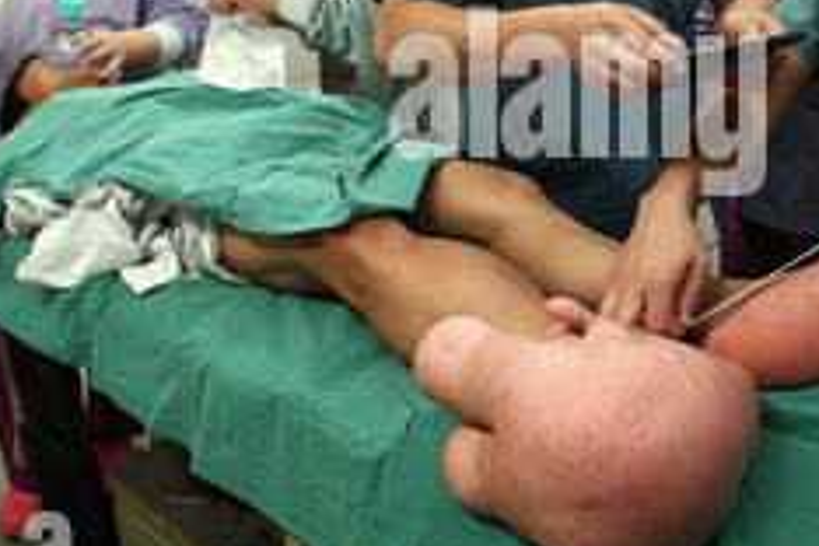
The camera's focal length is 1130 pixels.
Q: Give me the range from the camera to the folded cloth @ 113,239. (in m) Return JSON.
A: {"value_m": 1.46}
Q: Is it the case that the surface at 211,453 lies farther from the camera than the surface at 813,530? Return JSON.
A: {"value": true}
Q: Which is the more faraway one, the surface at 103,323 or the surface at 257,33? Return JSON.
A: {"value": "surface at 257,33"}
